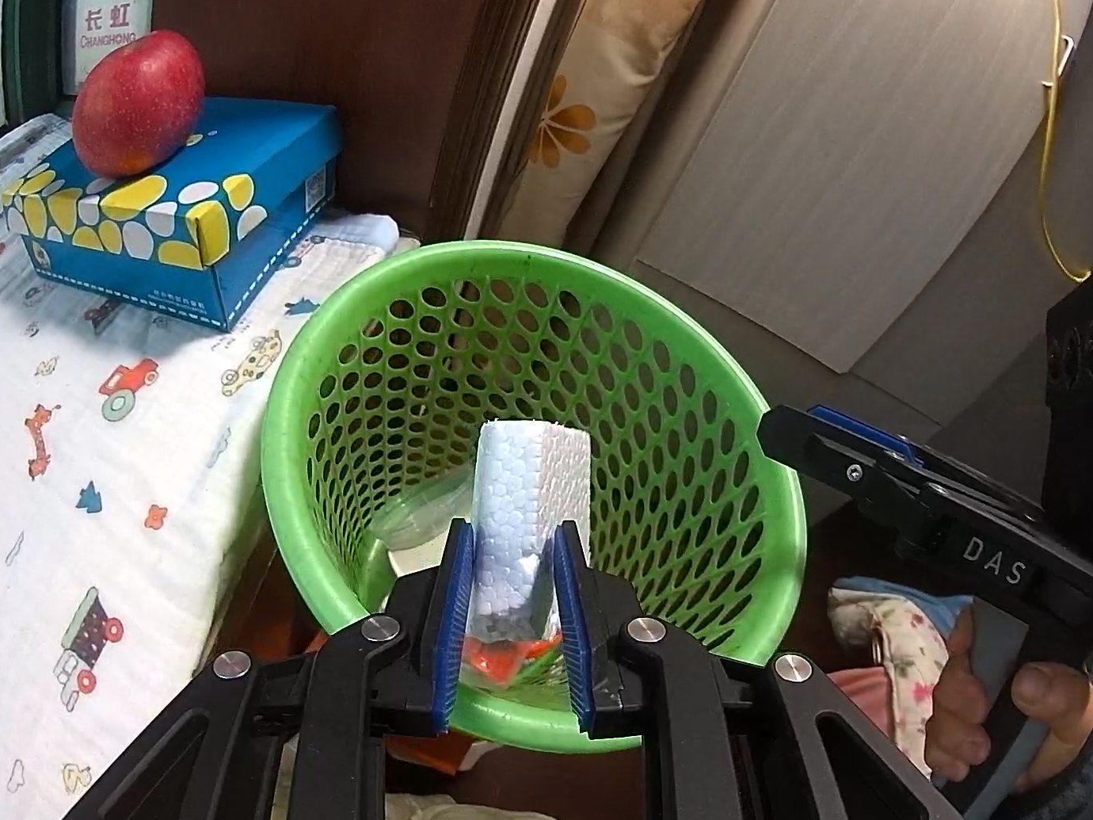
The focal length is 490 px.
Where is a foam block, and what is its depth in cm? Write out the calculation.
Location: (530, 467)
Endpoints: (525, 640), (534, 421)
Span in the image = √((534 - 525)² + (640 - 421)²) = 219 px
Physical span ≈ 5.7 cm
Distance = focal length × physical span / span in the image = 490 × 5.7 / 219 = 12.8 cm
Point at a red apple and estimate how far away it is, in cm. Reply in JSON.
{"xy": [138, 131], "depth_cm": 16.6}
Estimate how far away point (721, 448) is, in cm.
28.6
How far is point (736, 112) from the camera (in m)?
0.41
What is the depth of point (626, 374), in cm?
33.2
